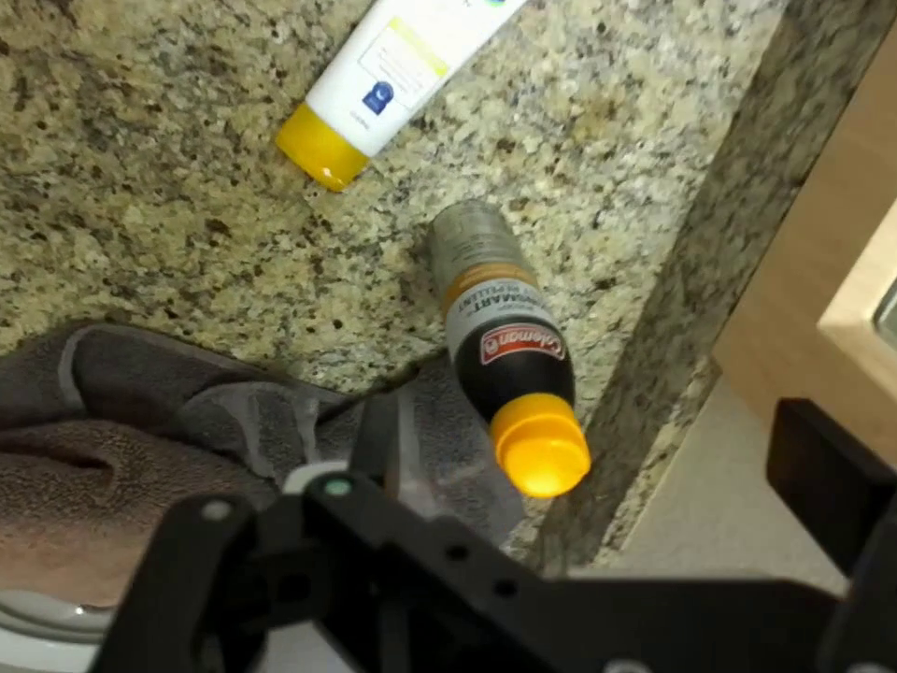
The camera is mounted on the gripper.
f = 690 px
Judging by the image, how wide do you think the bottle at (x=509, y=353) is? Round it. 5cm.
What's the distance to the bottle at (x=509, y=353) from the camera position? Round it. 27cm.
